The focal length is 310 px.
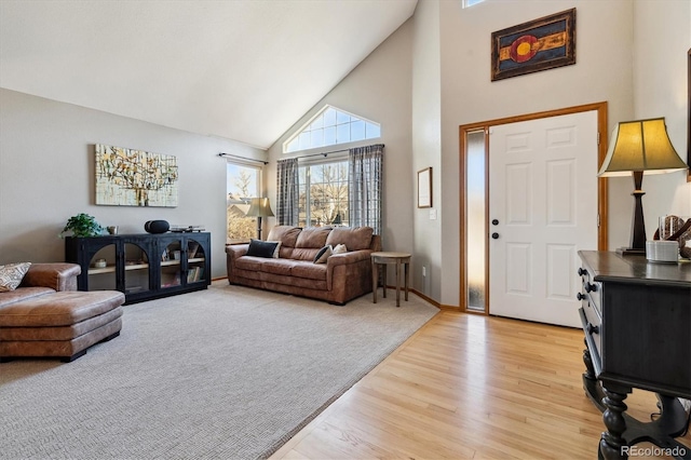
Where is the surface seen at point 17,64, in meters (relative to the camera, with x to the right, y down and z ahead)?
(-3.31, -1.67, 3.11)

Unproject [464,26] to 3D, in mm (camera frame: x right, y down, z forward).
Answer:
(1313, -2239, 3389)

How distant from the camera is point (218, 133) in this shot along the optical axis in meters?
5.30

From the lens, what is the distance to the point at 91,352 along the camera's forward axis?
2.46 m

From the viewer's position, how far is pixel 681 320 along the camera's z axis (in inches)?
38.1

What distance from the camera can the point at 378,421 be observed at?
160cm

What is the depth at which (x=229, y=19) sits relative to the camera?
3.53m

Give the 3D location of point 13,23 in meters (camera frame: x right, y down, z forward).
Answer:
(-2.99, -1.86, 2.77)

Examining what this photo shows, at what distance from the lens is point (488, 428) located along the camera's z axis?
1.55 m

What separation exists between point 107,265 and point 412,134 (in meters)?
4.50

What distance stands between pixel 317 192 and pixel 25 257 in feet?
12.8

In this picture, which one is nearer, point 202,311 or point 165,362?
point 165,362

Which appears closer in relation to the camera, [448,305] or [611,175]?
[611,175]

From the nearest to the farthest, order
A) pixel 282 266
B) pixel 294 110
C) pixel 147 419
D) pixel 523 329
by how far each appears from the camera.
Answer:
pixel 147 419 < pixel 523 329 < pixel 282 266 < pixel 294 110

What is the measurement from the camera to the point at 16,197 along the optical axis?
339 centimetres

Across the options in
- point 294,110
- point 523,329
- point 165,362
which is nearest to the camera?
point 165,362

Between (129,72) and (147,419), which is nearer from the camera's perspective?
(147,419)

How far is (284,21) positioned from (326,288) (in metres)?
3.37

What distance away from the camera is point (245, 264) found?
4.68 m

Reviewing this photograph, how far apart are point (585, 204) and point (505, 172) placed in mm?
764

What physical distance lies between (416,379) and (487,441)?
602mm

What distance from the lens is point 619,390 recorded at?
1.10 m

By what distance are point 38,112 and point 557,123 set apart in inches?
221
